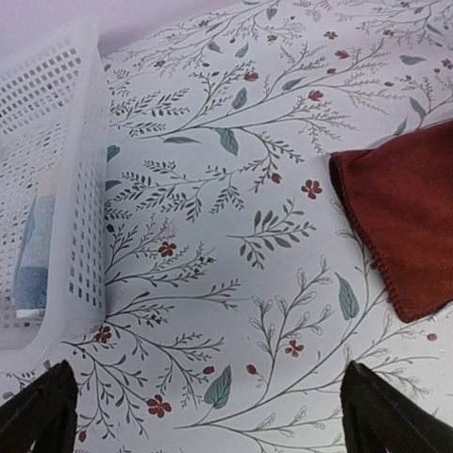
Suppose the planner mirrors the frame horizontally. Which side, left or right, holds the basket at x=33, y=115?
right
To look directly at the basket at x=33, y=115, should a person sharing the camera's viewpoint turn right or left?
left
